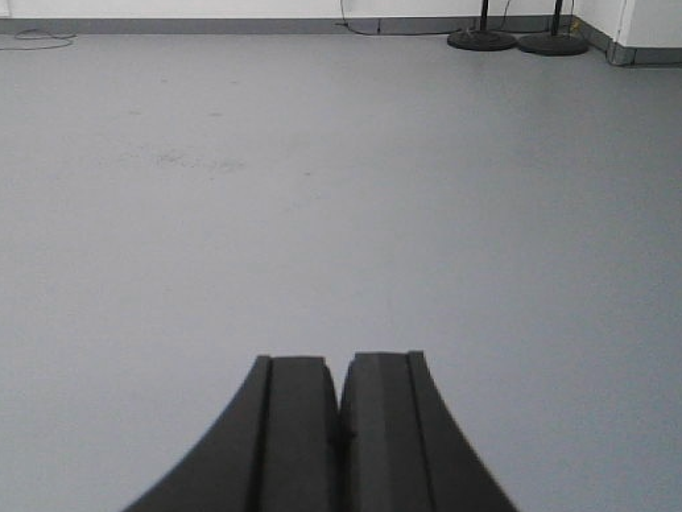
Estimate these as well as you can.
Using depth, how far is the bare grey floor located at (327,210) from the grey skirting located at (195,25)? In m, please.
2.32
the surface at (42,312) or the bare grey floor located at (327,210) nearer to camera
surface at (42,312)
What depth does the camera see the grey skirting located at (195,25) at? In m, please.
3.81
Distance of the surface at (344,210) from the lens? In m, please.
2.00
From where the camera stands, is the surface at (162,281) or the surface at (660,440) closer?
surface at (660,440)
